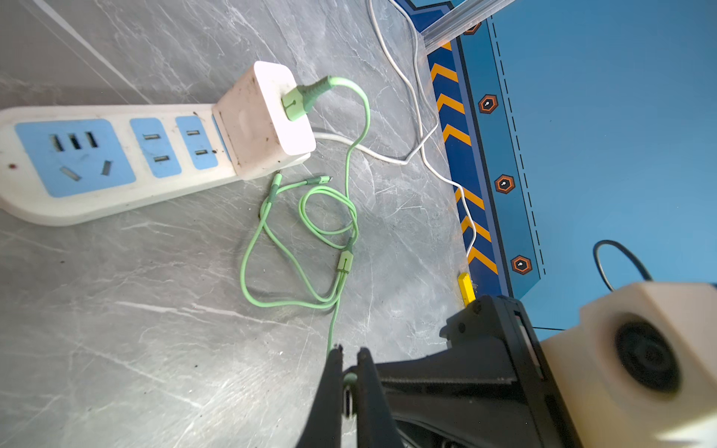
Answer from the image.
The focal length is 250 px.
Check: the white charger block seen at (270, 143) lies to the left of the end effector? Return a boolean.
True
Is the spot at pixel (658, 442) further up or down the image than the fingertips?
Down
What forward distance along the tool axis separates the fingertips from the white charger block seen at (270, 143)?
3.9 in
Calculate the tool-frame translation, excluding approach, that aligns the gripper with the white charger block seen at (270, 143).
Left 2.0 in, up 2.2 in
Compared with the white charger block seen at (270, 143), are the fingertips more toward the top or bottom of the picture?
Bottom
